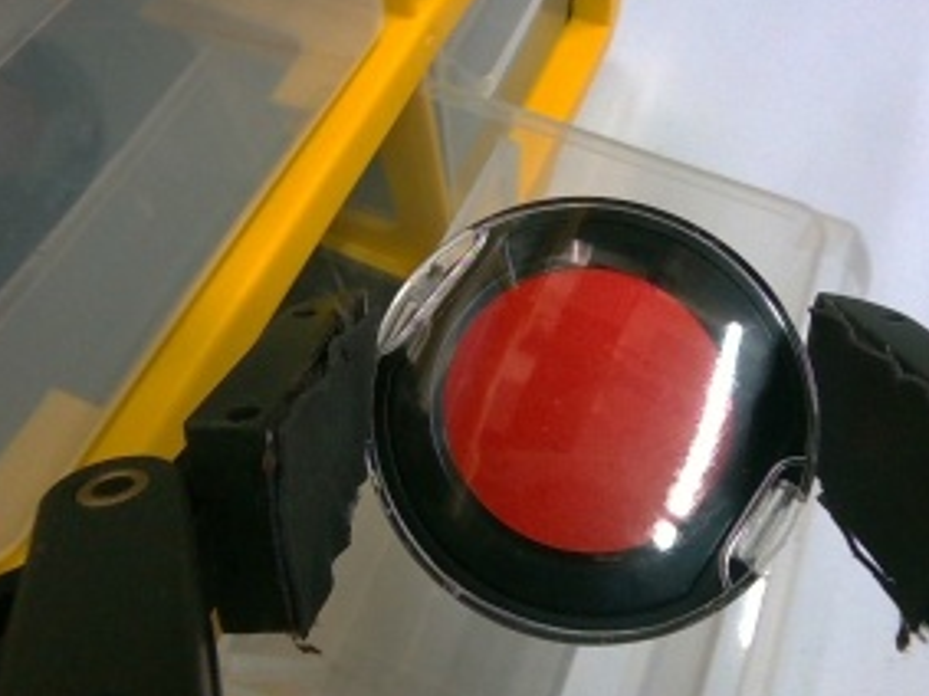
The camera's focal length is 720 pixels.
For my lab report, what is the width of the round red-faced disc at pixel (582, 366)? Roughly is fine. Reply in plain English.
=> Measured across, the round red-faced disc at pixel (582, 366) comes to 33 mm.
Say the depth of the round red-faced disc at pixel (582, 366). Roughly is fine. Reply in plain English.
=> From the look of it, the round red-faced disc at pixel (582, 366) is 86 mm from the camera.
